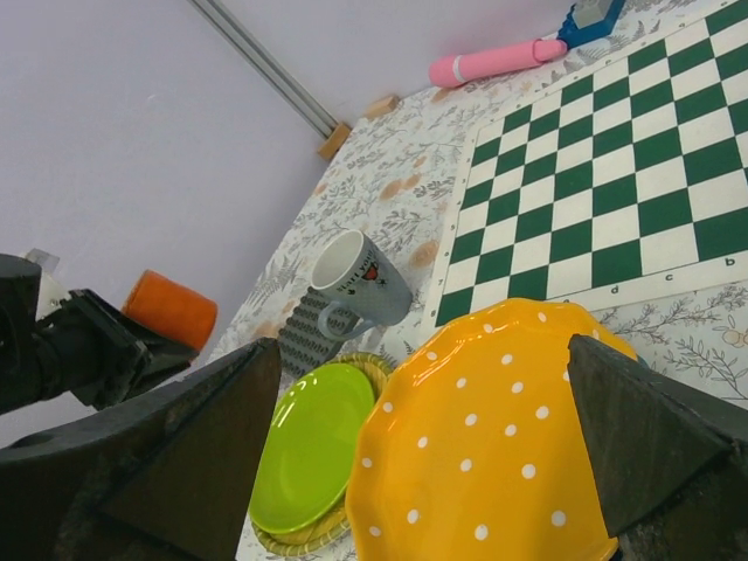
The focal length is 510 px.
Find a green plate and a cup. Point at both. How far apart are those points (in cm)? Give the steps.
Green plate: at (326, 406), depth ~ 46.3 cm
Cup: at (357, 277), depth ~ 44.9 cm
Difference across the image ~ 12.1 cm
Depth difference = 46.3 - 44.9 = 1.4 cm
Distance = sqrt(difference across the image**2 + depth difference**2) = sqrt(12.1**2 + 1.4**2) = 12.2 cm
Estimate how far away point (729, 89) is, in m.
0.405
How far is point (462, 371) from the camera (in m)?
0.350
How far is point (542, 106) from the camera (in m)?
0.569
